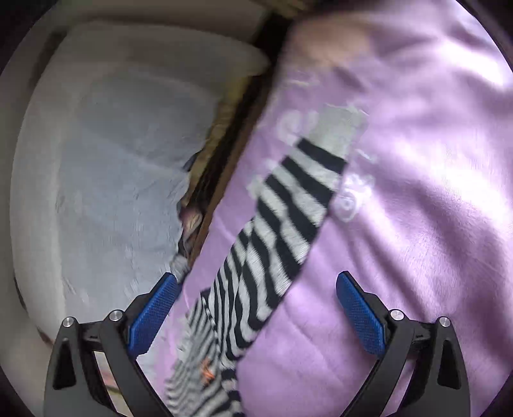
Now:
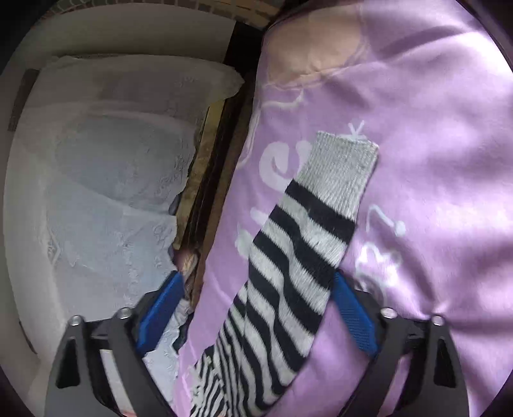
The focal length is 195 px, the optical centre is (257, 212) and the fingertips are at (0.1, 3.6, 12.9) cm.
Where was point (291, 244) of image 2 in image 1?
[295, 179]
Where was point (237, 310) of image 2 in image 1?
[241, 242]
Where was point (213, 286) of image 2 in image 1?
[219, 228]
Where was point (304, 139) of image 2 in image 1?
[314, 109]
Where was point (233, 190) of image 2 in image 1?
[250, 146]
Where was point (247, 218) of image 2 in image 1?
[260, 166]
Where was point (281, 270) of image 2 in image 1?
[284, 202]
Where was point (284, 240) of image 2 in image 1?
[289, 180]
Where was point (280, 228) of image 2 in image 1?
[287, 171]
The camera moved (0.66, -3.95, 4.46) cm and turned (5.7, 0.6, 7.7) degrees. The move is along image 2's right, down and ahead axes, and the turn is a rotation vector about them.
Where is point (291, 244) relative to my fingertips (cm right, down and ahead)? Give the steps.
Match in image 1: (295, 179)
Lens distortion: small
Without the rotation = (295, 179) rotated by (-5.7, -0.6, -7.7) degrees = (289, 194)
Parallax in y = 194 - 244 = -50 px
Pixels from centre = 194 - 212 = -18 px
Depth = (focal length * move down - pixels from centre * move ahead) / parallax = (195 * (-3.95) - (-18) * 4.46) / (-50) = (-770.25 - (-80.28)) / (-50) = -689.97 / (-50) = 13.8 cm
Right of the camera = (x - centre x) * depth / focal length = (291 - 257) * 13.8 / 195 = 2.4 cm
Down from the camera = (y - centre y) * depth / focal length = (244 - 212) * 13.8 / 195 = 2.3 cm
Offset = (right, down, depth) - fingertips = (2.4, 2.3, 13.8) - (0.1, 3.6, 12.9) = (2.3, -1.3, 0.9) cm
Between the fingers? maybe
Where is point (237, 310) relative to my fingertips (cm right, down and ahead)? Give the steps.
Match in image 1: (241, 242)
Lens distortion: too large to triangulate
Depth by eye ~ 19.3 cm
Right of the camera ~ -2.1 cm
Down from the camera ~ 10.7 cm
Offset = (right, down, depth) - fingertips = (-2.1, 10.7, 19.3) - (0.1, 3.6, 12.9) = (-2.2, 7.1, 6.4) cm
Between the fingers? no
